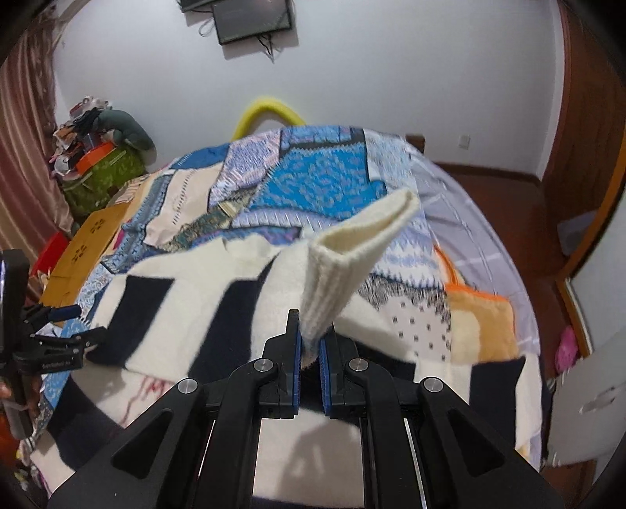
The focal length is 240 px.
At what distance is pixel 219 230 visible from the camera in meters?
0.396

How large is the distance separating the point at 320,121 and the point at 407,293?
1.287 meters

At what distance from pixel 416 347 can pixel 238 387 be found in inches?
9.96

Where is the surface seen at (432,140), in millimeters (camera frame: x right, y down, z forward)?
(812, -765, 1264)

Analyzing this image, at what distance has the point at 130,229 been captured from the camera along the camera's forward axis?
19.86 inches

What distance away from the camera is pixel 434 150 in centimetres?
131.7

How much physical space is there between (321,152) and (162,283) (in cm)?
45.6

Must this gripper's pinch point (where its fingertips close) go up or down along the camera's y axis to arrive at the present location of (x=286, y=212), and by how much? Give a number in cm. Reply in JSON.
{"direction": "up", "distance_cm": 11.2}

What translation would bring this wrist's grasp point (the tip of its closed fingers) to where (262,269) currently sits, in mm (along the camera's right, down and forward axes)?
(-51, -25, 148)

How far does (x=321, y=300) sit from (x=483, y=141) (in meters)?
1.841

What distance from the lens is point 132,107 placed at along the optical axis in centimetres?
108.1

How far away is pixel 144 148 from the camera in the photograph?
129.6 centimetres

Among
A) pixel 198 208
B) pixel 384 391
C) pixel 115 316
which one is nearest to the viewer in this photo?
pixel 384 391

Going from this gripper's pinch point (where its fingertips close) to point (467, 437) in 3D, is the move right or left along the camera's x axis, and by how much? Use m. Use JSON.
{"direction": "right", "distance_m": 0.043}

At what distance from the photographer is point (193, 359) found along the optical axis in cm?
20.5

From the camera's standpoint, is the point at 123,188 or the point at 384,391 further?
the point at 123,188

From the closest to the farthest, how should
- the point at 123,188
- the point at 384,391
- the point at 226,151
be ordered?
the point at 384,391, the point at 226,151, the point at 123,188

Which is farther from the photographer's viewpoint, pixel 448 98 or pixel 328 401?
pixel 448 98

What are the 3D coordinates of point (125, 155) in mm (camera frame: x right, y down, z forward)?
(-1239, -715, 1200)

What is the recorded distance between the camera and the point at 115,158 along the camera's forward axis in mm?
1114

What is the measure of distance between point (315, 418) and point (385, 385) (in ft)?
0.507

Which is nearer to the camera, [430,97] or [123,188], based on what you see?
[123,188]

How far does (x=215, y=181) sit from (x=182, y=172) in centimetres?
15.4

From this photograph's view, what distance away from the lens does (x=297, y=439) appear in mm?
165

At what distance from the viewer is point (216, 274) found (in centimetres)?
28.0

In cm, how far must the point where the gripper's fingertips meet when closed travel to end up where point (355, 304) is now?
14.6

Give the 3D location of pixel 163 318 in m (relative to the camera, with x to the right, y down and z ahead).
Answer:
(-0.168, 0.069, 0.244)
